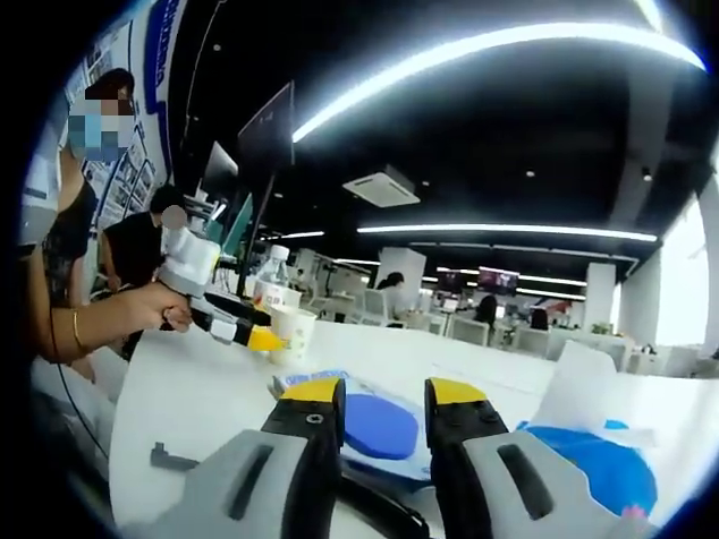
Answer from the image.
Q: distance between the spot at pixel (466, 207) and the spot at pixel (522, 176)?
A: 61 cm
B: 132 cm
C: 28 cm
B
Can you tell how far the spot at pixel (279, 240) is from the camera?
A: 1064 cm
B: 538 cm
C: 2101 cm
B
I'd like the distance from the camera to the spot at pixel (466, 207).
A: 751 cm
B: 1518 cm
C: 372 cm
C
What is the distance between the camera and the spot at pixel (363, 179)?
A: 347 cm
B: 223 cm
A
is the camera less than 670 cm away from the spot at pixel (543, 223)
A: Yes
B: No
A
